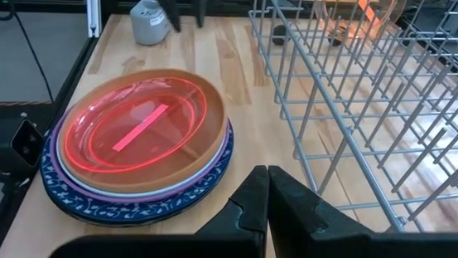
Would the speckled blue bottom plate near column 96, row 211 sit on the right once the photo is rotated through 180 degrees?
yes

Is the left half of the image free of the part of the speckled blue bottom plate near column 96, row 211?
no

